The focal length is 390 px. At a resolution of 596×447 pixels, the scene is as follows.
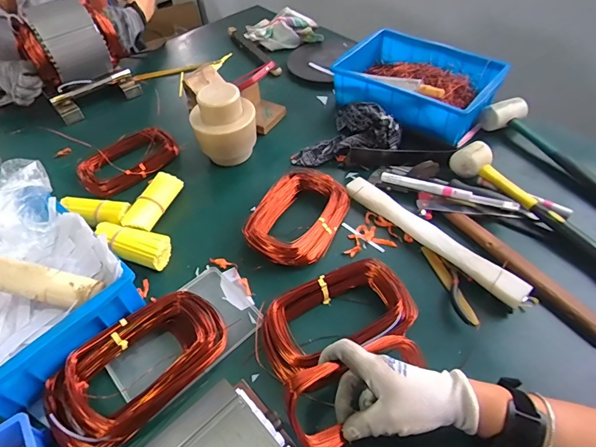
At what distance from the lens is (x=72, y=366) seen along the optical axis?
1.418ft

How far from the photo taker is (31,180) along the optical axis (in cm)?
56.1

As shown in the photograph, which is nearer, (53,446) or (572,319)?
(53,446)

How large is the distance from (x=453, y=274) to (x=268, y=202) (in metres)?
0.289

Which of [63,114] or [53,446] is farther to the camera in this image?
[63,114]

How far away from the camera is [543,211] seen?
1.954 feet

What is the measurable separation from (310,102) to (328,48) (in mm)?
240

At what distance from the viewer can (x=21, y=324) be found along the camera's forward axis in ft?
1.508

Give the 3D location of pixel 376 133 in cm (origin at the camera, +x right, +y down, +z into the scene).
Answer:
(14.5, -16.6, 71.3)

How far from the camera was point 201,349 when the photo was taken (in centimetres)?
47.8

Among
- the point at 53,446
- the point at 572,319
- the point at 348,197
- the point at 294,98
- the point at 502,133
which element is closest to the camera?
the point at 53,446

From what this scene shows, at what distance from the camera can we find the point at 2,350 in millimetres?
445

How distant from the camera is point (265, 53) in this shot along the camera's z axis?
0.967 m

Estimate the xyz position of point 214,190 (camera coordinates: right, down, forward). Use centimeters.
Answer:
(-15.2, -6.0, 70.2)

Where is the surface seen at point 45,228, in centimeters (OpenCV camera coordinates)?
(-34.4, 0.6, 52.8)

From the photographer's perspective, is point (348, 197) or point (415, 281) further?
point (348, 197)

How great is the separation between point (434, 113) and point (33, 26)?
772 mm

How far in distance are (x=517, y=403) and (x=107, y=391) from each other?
0.446 meters

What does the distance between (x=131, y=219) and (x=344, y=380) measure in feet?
1.286

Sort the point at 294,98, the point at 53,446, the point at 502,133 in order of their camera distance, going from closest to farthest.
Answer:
the point at 53,446 → the point at 502,133 → the point at 294,98

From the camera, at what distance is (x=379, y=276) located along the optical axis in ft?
1.699

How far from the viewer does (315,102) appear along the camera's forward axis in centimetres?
86.0

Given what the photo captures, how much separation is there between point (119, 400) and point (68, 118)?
0.640 meters
